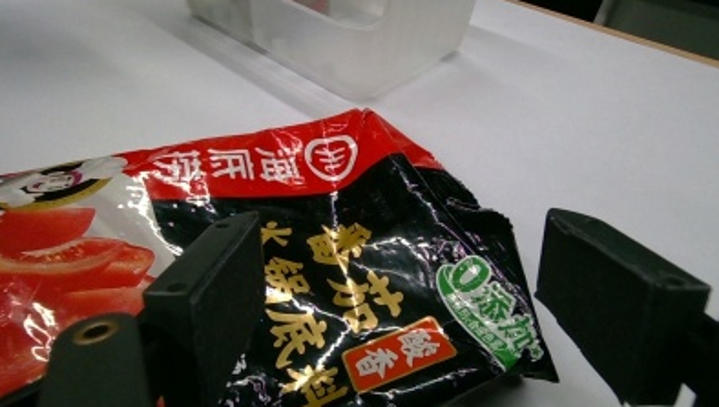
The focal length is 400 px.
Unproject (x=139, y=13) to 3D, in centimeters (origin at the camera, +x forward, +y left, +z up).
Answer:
(35.0, 19.2, 16.6)

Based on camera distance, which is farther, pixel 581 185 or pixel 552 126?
pixel 552 126

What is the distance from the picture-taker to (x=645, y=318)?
6.6cm

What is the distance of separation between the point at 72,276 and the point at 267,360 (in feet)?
0.206

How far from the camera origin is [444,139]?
0.788 ft

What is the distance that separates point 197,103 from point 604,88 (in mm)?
293

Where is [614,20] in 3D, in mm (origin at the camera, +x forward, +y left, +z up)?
(1440, -942, 676)

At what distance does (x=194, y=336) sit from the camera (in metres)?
0.064

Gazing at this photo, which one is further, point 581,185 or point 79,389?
point 581,185

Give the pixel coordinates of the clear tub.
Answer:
(347, 33)

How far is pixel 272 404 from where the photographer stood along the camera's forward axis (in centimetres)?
11.2

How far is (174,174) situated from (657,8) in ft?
5.740

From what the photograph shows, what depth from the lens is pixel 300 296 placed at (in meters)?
0.135

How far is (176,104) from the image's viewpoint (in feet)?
0.840

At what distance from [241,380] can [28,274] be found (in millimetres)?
69

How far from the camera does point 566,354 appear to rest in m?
0.149

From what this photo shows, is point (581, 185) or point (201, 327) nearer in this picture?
point (201, 327)

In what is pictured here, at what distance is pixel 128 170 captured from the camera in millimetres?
151
